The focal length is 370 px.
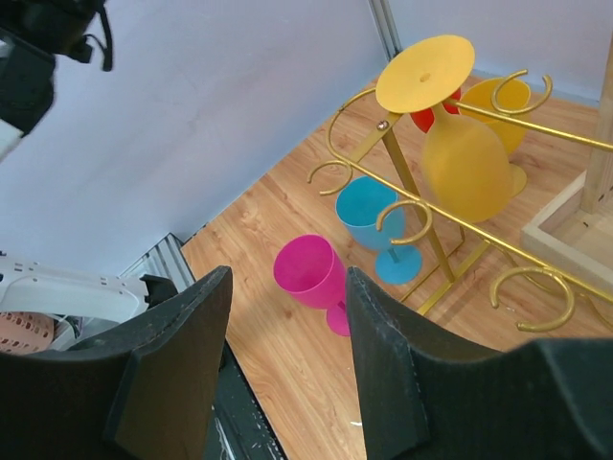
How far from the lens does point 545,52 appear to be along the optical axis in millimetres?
625

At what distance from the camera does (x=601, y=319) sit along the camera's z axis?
42.6 cm

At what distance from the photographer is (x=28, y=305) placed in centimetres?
46.9

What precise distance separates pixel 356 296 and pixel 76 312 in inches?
20.61

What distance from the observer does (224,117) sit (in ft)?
2.726

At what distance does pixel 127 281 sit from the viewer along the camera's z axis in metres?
0.575

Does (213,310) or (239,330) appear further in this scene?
(239,330)

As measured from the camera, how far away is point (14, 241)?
744 mm

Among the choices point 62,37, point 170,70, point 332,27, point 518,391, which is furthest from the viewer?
point 332,27

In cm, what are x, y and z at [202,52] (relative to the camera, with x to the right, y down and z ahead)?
(-20.1, -34.9, 73.6)

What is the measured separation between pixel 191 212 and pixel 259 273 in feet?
1.005

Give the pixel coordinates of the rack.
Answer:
(411, 186)

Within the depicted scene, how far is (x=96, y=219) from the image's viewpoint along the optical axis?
2.641ft

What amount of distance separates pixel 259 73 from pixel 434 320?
0.623 meters

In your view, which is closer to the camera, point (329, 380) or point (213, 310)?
point (213, 310)

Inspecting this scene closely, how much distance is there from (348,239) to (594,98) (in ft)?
1.530

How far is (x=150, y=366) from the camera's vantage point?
7.2 cm

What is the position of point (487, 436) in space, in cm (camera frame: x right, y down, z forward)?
(2.2, 2.5, 4.5)
